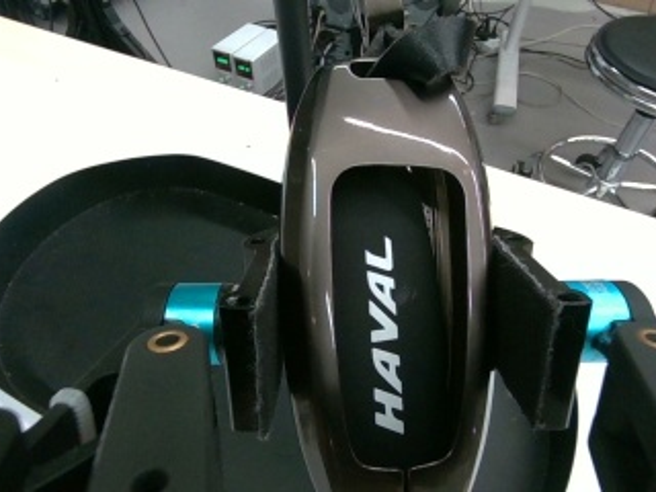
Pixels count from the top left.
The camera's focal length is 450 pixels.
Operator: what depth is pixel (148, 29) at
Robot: It's roughly 169.4 centimetres from the lens.
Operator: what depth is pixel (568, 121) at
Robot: It's roughly 145.2 centimetres from the lens.
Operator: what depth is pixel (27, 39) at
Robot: It's roughly 47.0 centimetres from the lens.
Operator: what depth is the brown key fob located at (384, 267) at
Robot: It's roughly 7.9 centimetres from the lens.
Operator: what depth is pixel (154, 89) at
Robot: It's roughly 40.8 centimetres from the lens.
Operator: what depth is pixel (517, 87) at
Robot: It's roughly 147.0 centimetres from the lens.
